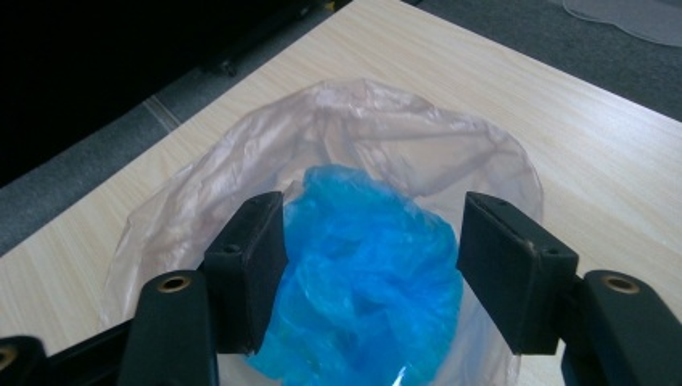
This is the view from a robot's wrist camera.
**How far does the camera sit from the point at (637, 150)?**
Around 29.3 centimetres.

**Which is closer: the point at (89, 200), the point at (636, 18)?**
The point at (89, 200).

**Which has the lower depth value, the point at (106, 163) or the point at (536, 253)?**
The point at (536, 253).

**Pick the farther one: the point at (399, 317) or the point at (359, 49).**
The point at (359, 49).

